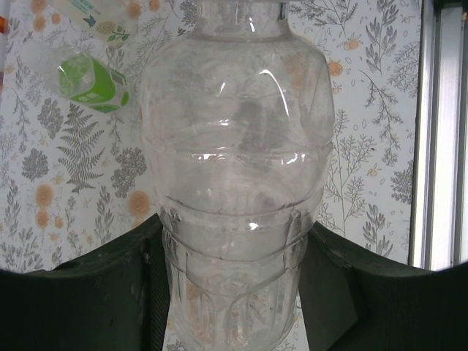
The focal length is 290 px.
the bottle at x=72, y=73 aperture needed ... 61 mm
lens-to-bottle at x=72, y=73 distance ... 357 mm
